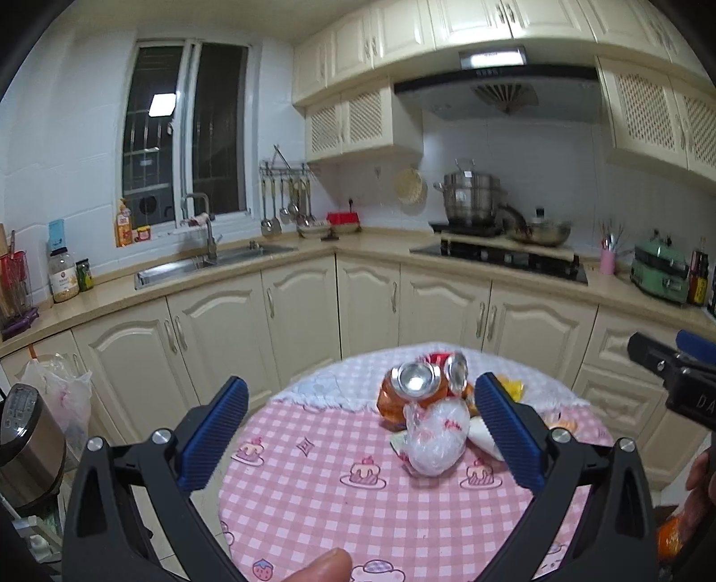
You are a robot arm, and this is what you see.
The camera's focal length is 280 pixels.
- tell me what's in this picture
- a kitchen with cream cabinets and a round table covered by a pink checked cloth, with some plastic bags and packages on it and black and blue gripper fingers in front.
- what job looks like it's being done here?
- probably clearing items off the table
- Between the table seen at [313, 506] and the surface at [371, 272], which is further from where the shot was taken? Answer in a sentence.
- Out of the surface at [371, 272] and the table seen at [313, 506], the one further from the camera is the surface at [371, 272].
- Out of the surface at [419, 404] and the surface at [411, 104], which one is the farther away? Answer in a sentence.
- For the surface at [419, 404] versus the surface at [411, 104], the deeper object is the surface at [411, 104].
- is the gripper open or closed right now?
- it's open.
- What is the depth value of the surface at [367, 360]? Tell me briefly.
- The depth of the surface at [367, 360] is 54.3 centimetres.
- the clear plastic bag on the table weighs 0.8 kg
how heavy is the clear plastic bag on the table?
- it weighs 0.8 kg.
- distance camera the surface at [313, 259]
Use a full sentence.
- The distance from the camera to the surface at [313, 259] comes out to 132.7 centimetres.
